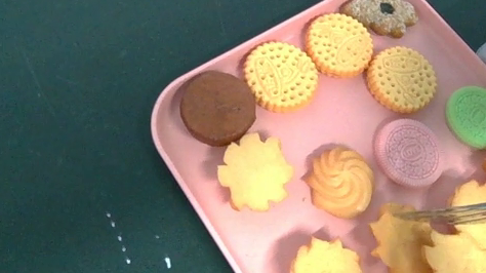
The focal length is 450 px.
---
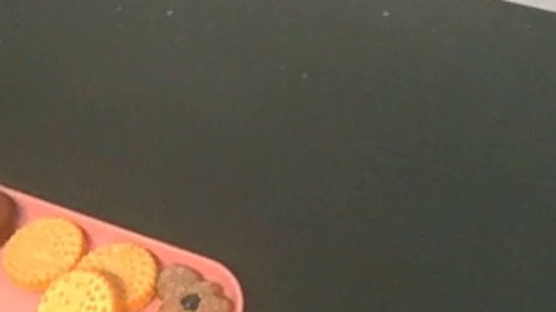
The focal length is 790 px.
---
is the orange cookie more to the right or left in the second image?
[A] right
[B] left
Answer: [B]
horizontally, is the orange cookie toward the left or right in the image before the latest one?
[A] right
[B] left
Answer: [A]
